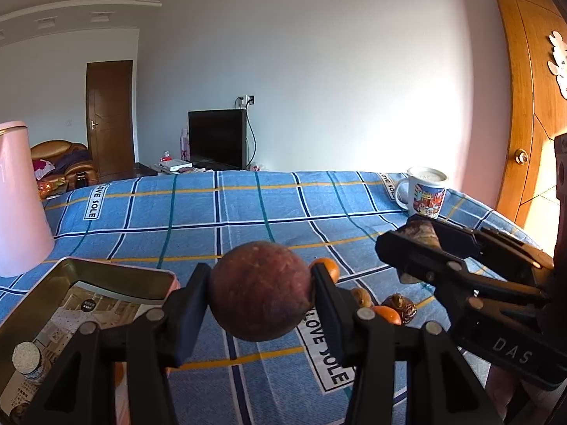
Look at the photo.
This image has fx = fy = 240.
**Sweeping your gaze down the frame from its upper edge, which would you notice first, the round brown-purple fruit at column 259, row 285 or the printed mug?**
the printed mug

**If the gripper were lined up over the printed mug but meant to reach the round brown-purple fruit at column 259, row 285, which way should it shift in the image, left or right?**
left

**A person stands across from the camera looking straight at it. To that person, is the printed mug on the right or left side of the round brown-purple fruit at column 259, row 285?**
left

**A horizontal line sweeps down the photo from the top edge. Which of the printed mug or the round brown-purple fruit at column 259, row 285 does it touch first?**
the printed mug

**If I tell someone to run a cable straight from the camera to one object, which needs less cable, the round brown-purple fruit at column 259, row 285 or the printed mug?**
the round brown-purple fruit

